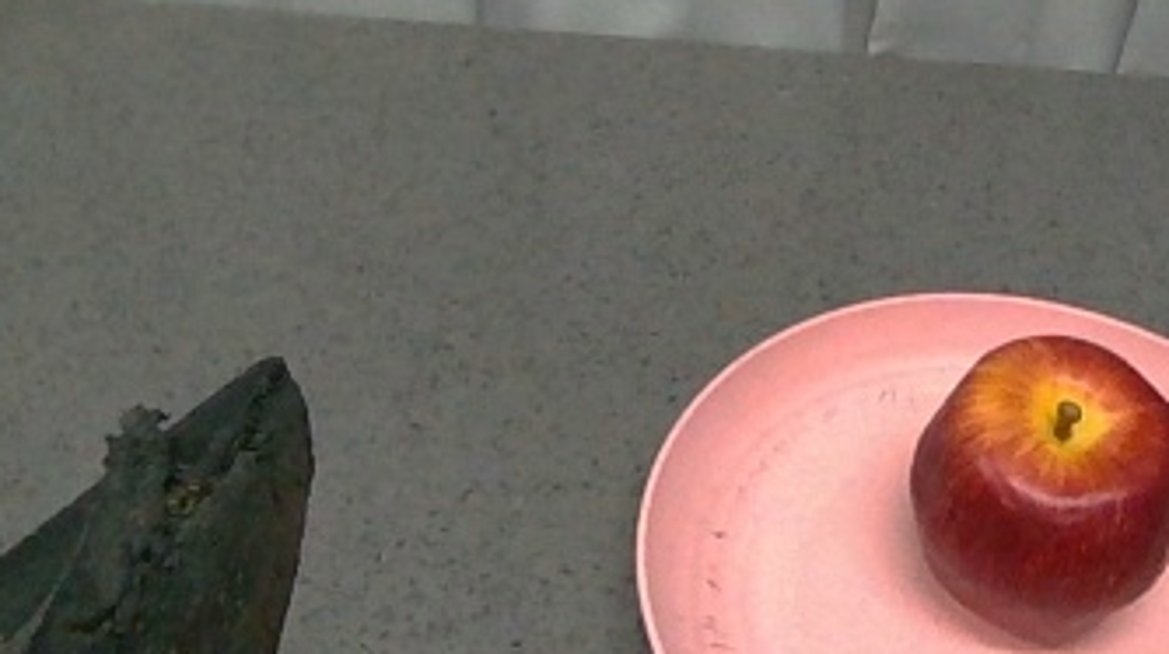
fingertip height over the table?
approximately 0.283 meters
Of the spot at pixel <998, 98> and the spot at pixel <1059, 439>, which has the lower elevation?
the spot at pixel <998, 98>
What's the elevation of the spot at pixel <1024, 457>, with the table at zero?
approximately 0.075 meters
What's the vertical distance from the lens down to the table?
approximately 0.354 meters
